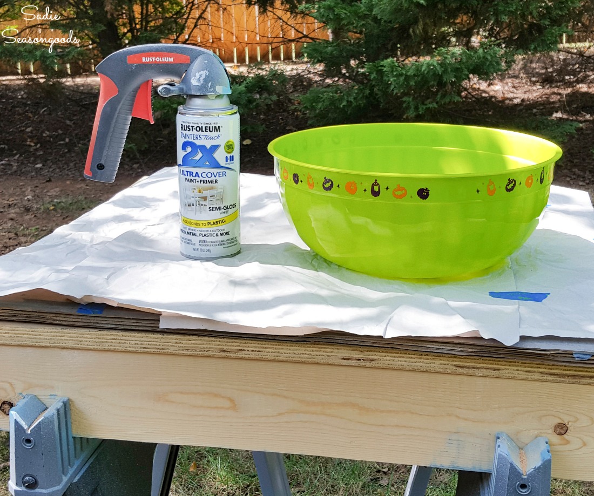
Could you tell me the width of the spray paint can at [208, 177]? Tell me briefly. 6.4 cm or so.
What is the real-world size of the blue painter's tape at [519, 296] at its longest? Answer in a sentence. I make the blue painter's tape at [519, 296] about 6.2 cm.
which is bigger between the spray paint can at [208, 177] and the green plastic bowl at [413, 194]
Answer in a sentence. I'd go with the green plastic bowl.
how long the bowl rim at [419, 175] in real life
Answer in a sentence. It's about 30.8 cm long.
